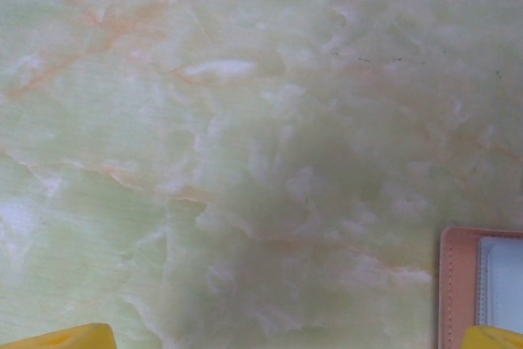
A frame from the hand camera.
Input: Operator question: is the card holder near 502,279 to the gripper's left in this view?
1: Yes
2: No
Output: 2
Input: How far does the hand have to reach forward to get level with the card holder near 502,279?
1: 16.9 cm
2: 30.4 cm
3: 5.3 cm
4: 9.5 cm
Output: 3
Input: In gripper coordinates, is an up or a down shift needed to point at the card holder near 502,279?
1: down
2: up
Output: 1
